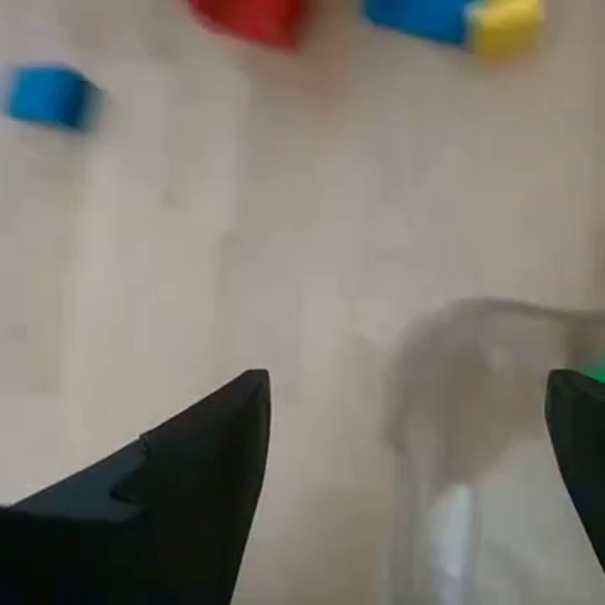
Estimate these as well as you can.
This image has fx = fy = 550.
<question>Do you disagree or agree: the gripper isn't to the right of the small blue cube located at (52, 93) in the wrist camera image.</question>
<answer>disagree</answer>
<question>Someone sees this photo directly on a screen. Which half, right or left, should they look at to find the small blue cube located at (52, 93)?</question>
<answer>left</answer>
